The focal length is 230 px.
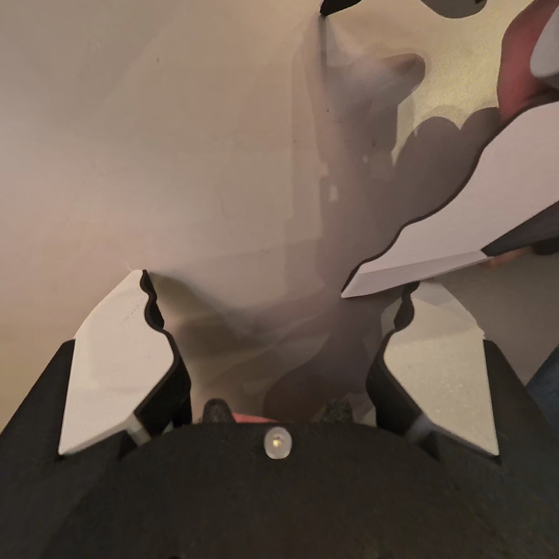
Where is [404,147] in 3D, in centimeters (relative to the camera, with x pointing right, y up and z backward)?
(7.1, 7.5, -13.3)

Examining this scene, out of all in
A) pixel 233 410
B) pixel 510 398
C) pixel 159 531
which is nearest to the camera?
pixel 159 531

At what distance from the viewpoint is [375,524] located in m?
0.039

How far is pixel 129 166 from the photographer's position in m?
0.133

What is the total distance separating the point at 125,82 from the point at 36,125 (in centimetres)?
5.6

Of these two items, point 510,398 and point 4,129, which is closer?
point 510,398

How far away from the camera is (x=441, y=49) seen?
134 mm

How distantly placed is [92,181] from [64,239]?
0.037 m

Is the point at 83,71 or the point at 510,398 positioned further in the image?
the point at 83,71

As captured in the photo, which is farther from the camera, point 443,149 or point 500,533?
point 443,149

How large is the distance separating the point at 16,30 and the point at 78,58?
4.0 centimetres

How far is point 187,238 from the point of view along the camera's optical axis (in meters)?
0.132

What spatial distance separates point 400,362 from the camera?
0.070 meters

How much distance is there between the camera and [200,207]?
0.435 feet

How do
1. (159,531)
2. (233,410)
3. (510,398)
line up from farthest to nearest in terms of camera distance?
(233,410)
(510,398)
(159,531)

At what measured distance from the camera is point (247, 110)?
0.439 feet

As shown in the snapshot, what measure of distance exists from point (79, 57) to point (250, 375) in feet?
0.675

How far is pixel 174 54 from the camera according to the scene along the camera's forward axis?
0.442 ft

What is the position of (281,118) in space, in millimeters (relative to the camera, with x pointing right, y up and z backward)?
(1, 92, -134)

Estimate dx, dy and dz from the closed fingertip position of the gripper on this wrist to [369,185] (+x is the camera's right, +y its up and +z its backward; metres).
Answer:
(0.051, 0.043, 0.010)

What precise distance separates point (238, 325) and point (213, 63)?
0.495ft

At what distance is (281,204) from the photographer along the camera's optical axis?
13.2 centimetres

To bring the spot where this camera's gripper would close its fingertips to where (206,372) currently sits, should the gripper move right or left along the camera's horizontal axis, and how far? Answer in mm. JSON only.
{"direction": "left", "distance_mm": 40}

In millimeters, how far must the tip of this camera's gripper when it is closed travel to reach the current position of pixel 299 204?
35

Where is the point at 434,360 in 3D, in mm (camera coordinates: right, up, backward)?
(46, -24, -70)

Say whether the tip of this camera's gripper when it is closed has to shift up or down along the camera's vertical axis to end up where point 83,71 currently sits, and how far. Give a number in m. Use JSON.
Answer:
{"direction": "up", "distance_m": 0.109}

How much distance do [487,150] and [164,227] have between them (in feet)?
0.465
